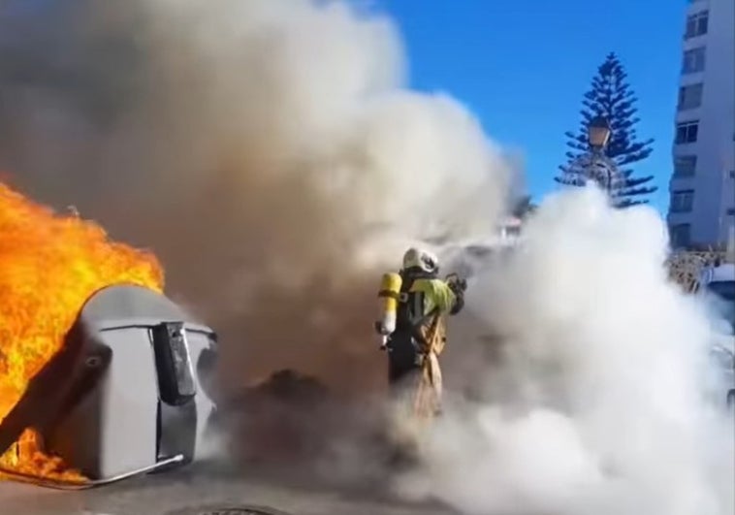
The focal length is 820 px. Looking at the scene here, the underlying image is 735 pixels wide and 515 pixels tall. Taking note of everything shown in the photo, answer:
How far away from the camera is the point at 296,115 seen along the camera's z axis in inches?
301

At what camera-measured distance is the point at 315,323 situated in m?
7.58

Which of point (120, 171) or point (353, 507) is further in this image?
point (120, 171)

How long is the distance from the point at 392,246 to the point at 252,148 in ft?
5.36

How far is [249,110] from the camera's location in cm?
775

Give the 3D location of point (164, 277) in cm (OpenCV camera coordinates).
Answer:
(-183, 18, 743)

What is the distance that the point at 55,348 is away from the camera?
15.6 feet

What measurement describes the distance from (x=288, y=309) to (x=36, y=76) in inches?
124

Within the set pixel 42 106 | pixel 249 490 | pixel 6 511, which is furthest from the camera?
pixel 42 106

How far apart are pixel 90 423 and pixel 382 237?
353 cm

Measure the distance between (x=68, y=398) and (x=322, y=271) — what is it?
3.36 metres

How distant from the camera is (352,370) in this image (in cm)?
744

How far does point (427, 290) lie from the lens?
19.0 ft

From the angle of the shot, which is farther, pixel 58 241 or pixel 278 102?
pixel 278 102

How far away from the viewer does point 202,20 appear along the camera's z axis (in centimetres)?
771

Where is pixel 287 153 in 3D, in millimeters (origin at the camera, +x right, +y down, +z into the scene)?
(-746, -968, 7691)

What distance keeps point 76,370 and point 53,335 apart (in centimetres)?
51

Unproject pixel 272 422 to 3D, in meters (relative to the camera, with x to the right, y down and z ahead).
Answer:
(-0.77, 1.35, 6.75)

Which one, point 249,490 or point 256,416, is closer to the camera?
point 249,490

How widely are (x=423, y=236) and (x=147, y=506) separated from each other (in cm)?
385

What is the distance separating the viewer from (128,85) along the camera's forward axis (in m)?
7.71

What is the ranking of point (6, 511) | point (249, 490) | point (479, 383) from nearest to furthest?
point (6, 511) < point (249, 490) < point (479, 383)

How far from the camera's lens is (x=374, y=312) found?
291 inches
